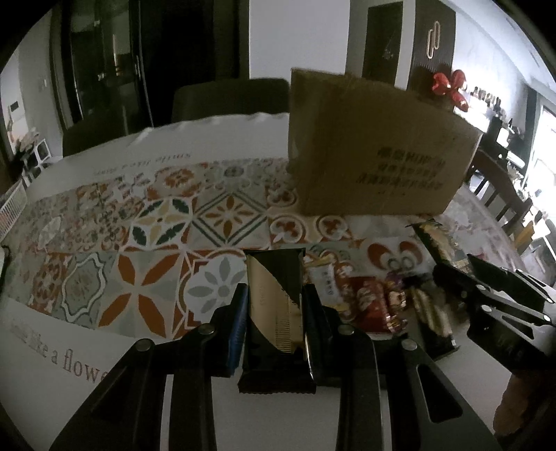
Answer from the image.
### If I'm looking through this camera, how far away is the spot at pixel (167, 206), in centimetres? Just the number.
25.6

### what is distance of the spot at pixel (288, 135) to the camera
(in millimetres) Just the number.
295

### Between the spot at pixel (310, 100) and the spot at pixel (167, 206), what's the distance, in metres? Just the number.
0.214

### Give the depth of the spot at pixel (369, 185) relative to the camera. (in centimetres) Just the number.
21.2

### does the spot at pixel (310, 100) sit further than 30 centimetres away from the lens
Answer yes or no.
no

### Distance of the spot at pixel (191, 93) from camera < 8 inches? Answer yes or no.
no

